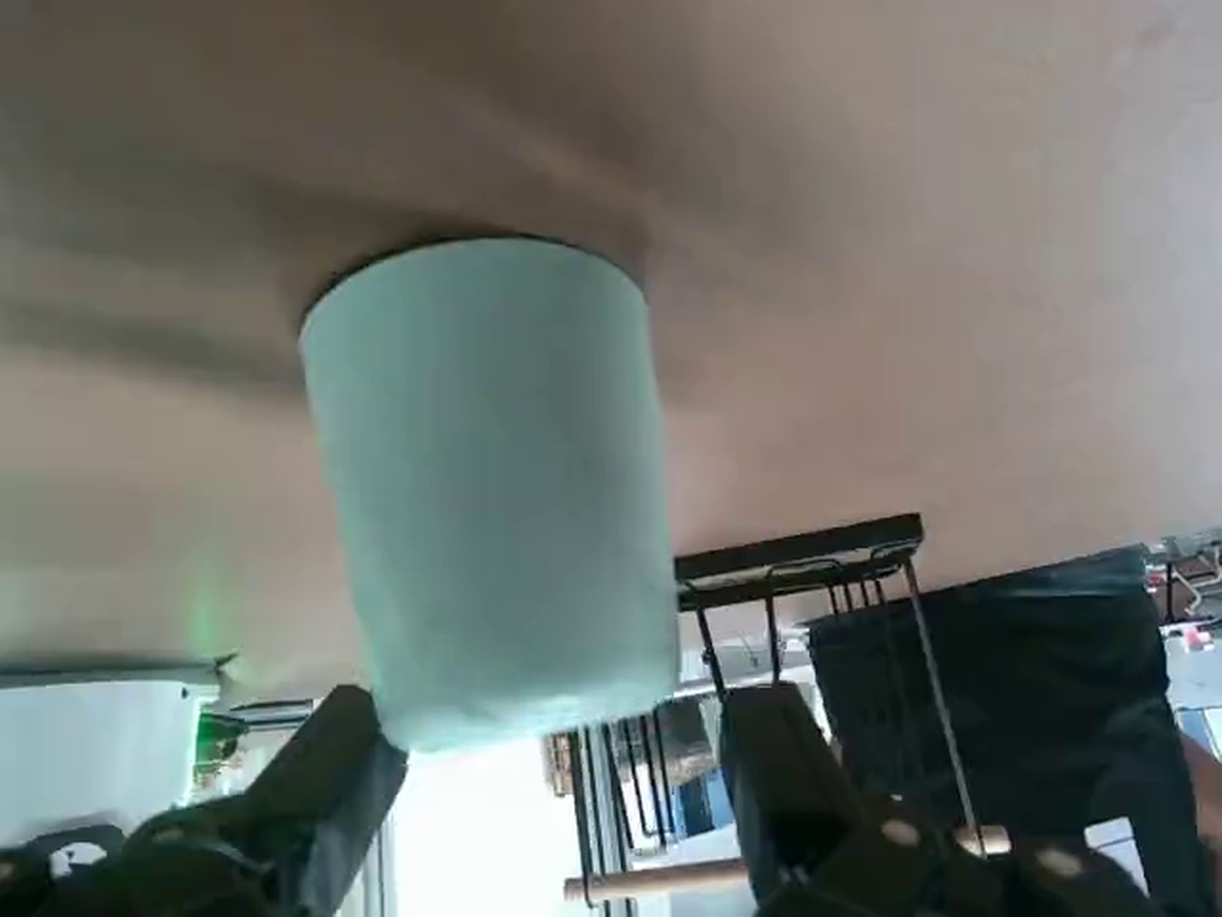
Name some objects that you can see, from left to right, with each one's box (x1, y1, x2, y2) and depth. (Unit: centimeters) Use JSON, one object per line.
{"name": "white container", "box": [300, 239, 678, 751], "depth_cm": 12.0}
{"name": "black cloth", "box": [810, 548, 1216, 915], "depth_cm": 70.7}

